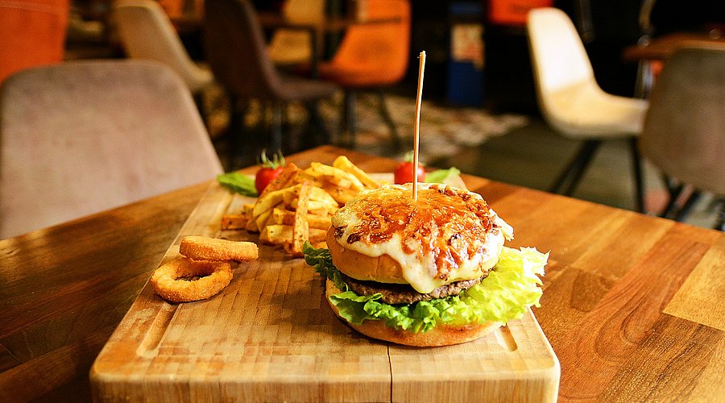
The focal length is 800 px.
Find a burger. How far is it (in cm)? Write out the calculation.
Pixel: (424, 265)
Edge pixels: (304, 251), (540, 282)
Size in the image = √((540 − 304)² + (282 − 251)²) = 238 px
Physical size ≈ 15.2 cm
Distance = focal length × physical size / size in the image = 800 × 15.2 / 238 = 51.1 cm
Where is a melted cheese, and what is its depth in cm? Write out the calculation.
Pixel: (432, 234)
Edge pixels: (332, 219), (501, 247)
Size in the image = √((501 − 332)² + (247 − 219)²) = 171 px
Physical size ≈ 10.8 cm
Distance = focal length × physical size / size in the image = 800 × 10.8 / 171 = 50.5 cm
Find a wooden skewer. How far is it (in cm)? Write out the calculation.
Pixel: (417, 126)
Edge pixels: (414, 199), (424, 51)
Size in the image = √((424 − 414)² + (199 − 51)²) = 148 px
Physical size ≈ 10.0 cm
Distance = focal length × physical size / size in the image = 800 × 10.0 / 148 = 54.1 cm
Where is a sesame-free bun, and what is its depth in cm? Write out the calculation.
Pixel: (416, 338)
Edge pixels: (335, 313), (499, 326)
Size in the image = √((499 − 335)² + (326 − 313)²) = 165 px
Physical size ≈ 10.1 cm
Distance = focal length × physical size / size in the image = 800 × 10.1 / 165 = 49.0 cm
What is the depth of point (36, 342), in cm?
53.3
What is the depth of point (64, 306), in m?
0.574
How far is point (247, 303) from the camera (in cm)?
54.6
